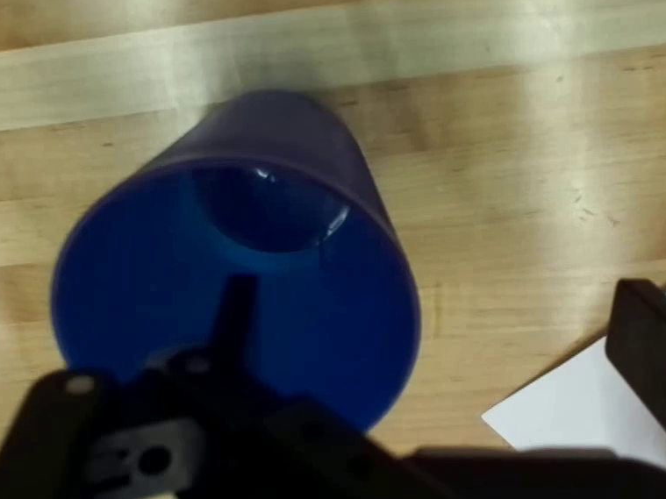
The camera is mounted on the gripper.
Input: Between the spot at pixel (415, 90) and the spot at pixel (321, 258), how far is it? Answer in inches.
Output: approx. 2.6 inches
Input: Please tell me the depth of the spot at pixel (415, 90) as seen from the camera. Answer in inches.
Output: approx. 8.4 inches
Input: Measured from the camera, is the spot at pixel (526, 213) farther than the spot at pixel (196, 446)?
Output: yes
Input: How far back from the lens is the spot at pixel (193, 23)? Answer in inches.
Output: approx. 8.0 inches
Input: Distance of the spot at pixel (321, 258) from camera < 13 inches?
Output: yes
